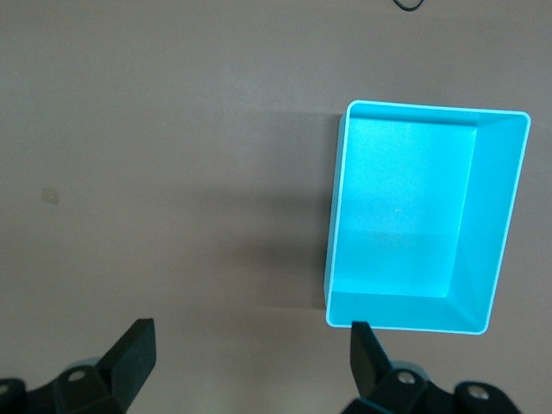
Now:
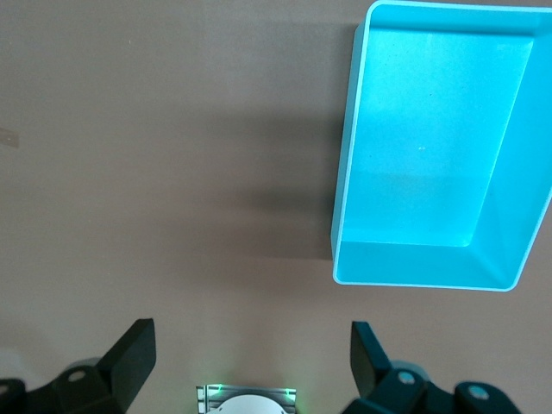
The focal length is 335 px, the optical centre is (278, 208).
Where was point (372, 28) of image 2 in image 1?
[352, 117]
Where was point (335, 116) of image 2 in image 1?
[325, 184]
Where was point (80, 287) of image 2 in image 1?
[90, 335]
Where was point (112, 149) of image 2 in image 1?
[137, 207]
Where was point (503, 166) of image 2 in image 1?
[466, 225]
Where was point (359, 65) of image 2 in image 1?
[342, 144]
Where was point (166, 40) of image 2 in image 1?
[191, 123]
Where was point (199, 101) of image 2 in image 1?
[214, 169]
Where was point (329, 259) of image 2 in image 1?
[323, 308]
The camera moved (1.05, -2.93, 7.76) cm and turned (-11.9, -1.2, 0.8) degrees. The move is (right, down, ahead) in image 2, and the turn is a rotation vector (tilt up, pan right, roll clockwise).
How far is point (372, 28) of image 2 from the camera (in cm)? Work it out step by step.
Match in image 1: (352, 117)
Lens distortion: small
With the camera's turn undone = (352, 117) rotated by (11.9, 1.2, -0.8) degrees = (364, 35)
Shift in x = 364 - 372 = -8 px, too small to triangulate
Depth by eye: about 40.7 cm
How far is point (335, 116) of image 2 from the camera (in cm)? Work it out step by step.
Match in image 1: (325, 184)
Lens distortion: small
With the camera's turn undone = (325, 184) rotated by (11.9, 1.2, -0.8) degrees = (333, 111)
Shift in y = 111 - 116 = -5 px, too small to triangulate
Depth by eye: about 44.7 cm
